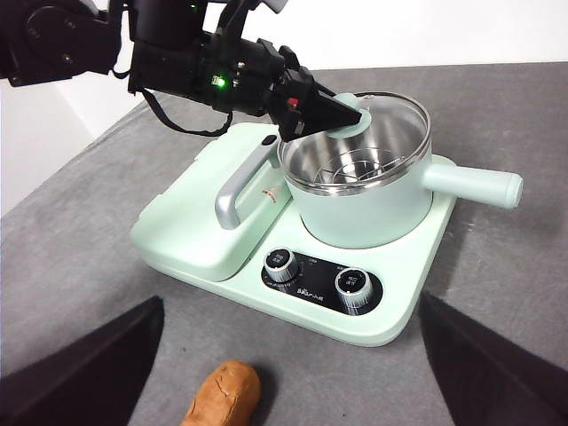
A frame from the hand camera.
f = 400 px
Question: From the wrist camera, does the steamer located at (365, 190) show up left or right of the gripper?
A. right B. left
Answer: A

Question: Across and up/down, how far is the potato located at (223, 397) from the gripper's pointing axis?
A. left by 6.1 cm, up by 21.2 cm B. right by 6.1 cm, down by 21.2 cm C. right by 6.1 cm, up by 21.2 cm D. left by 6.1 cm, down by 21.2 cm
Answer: D

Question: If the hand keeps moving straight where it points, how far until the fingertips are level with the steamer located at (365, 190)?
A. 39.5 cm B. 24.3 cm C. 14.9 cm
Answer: B

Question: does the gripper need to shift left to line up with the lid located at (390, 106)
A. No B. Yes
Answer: A

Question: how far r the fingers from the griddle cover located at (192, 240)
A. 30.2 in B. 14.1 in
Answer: B

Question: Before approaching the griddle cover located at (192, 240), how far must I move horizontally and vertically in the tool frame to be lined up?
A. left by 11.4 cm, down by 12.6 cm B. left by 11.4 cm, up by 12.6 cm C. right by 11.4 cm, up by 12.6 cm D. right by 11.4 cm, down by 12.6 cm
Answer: A

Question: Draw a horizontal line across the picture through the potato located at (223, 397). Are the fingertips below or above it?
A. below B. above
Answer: B

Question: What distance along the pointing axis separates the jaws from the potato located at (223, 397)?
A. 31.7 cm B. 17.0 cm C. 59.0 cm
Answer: B

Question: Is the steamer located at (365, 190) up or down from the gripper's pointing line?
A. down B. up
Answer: A

